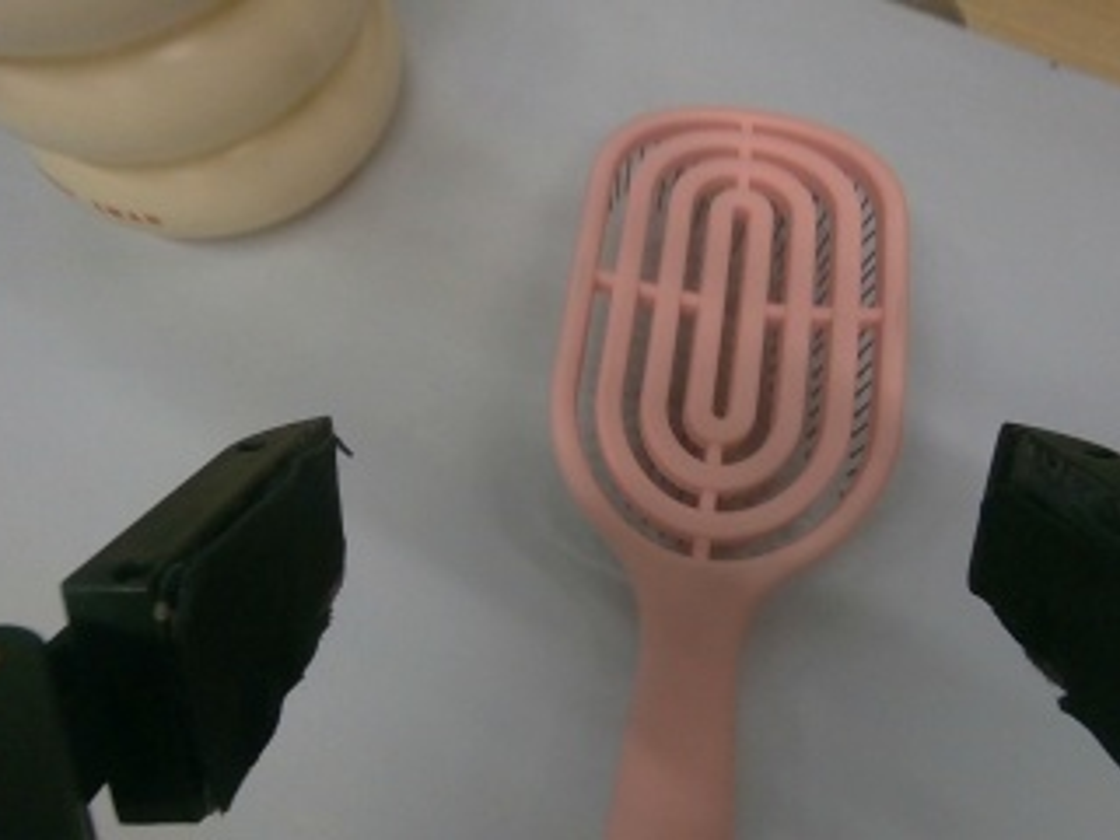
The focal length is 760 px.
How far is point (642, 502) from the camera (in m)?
0.157
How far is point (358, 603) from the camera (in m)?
0.178
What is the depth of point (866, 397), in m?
0.170
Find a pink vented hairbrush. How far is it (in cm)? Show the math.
Location: (733, 334)
Edges: (565, 475), (887, 475)
Span in the image = 887 − 565 = 322 px
Actual span ≈ 6.5 cm
Distance from the camera = focal length × actual span ÷ span in the image = 760 × 6.5 ÷ 322 = 15.3 cm
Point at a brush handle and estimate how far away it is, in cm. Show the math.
Location: (677, 778)
Edges: (631, 712), (732, 720)
Span in the image = √((732 − 631)² + (720 − 712)²) = 101 px
Actual span ≈ 2.0 cm
Distance from the camera = focal length × actual span ÷ span in the image = 760 × 2.0 ÷ 101 = 15.0 cm
